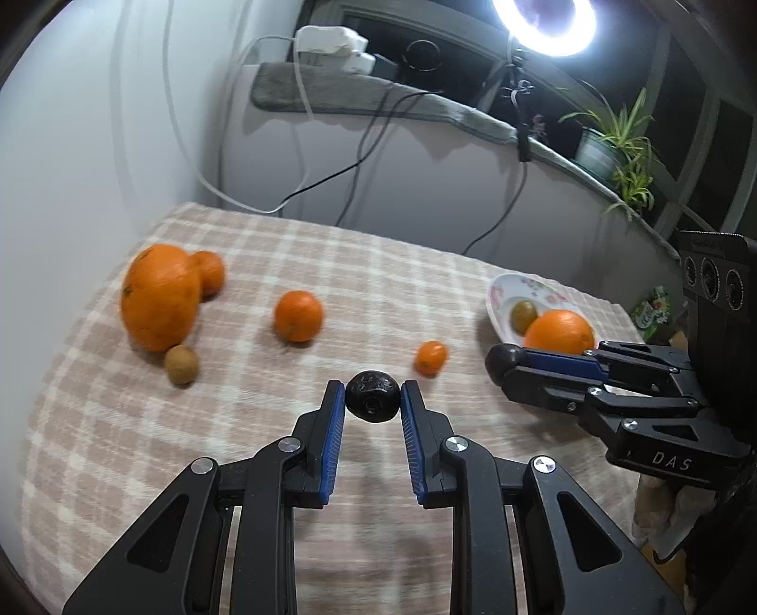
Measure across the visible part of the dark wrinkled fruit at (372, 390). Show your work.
Actual size ~ 2.3 cm
Endpoints: (371, 422), (374, 371)
Size in the image = sqrt((374 - 371)**2 + (422 - 371)**2) = 51 px
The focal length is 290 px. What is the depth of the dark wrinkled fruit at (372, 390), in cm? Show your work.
Distance = focal length * actual size / size in the image = 290 * 2.3 / 51 = 13.1 cm
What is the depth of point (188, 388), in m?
0.158
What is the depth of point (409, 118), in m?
0.376
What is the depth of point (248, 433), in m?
0.152
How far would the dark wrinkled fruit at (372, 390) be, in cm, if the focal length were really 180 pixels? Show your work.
Distance = focal length * actual size / size in the image = 180 * 2.3 / 51 = 8.1 cm
